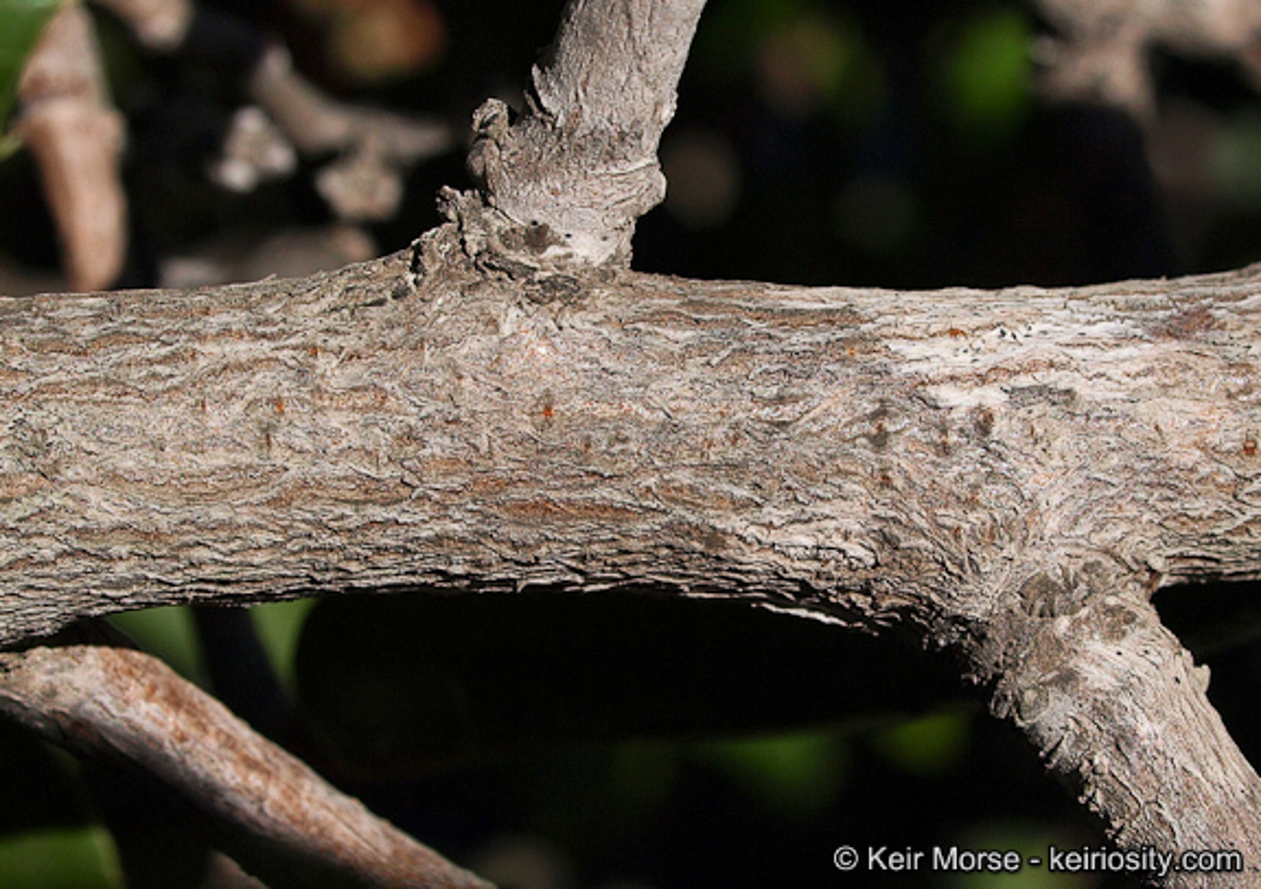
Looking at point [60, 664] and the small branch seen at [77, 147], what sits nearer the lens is point [60, 664].
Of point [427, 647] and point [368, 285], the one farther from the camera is point [427, 647].
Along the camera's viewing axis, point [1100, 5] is twenty-four centimetres out.
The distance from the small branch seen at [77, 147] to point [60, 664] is nine centimetres.
